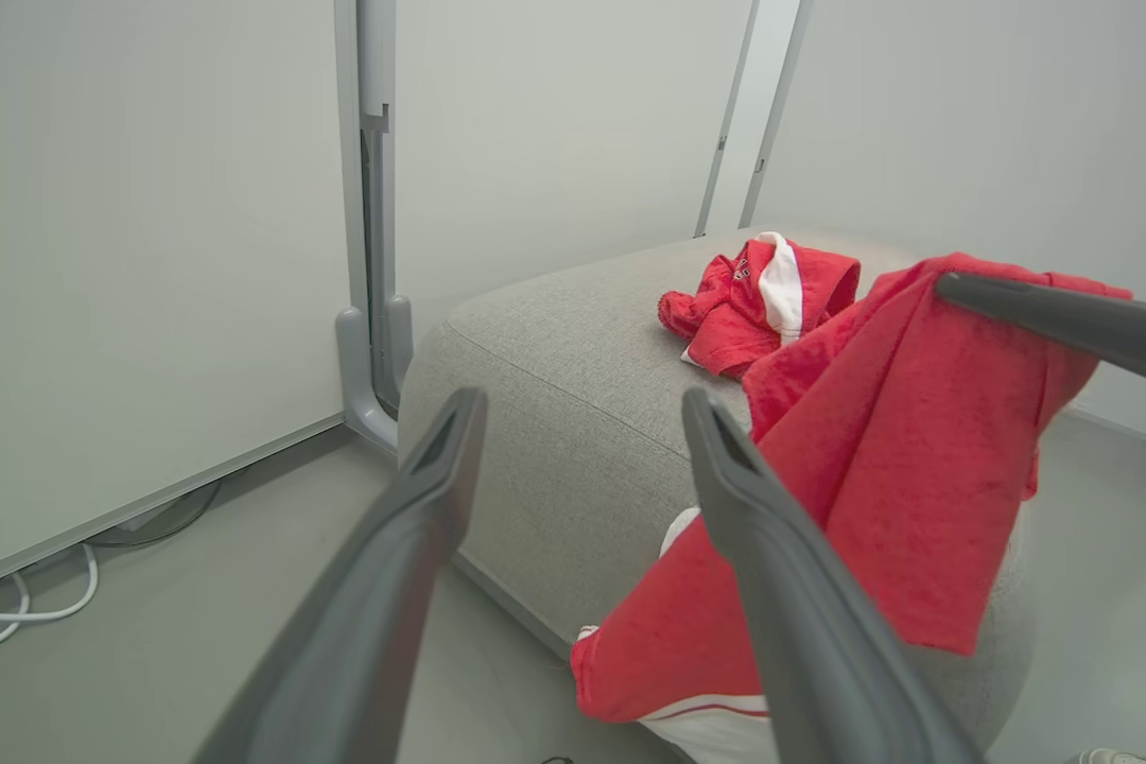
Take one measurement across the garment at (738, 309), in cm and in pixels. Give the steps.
True span ≈ 13.2 cm
Edge pixels: (690, 341), (826, 252)
Apparent span = √((826 − 690)² + (341 − 252)²) = 163 px
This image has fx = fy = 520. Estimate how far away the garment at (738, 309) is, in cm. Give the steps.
Depth = focal length × true span ÷ apparent span = 520 × 13.2 ÷ 163 = 42.1 cm
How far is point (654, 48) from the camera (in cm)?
103.3
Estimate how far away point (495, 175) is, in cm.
83.3
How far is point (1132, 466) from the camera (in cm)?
113.2
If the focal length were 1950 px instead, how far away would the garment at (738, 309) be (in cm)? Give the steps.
Depth = focal length × true span ÷ apparent span = 1950 × 13.2 ÷ 163 = 157.9 cm
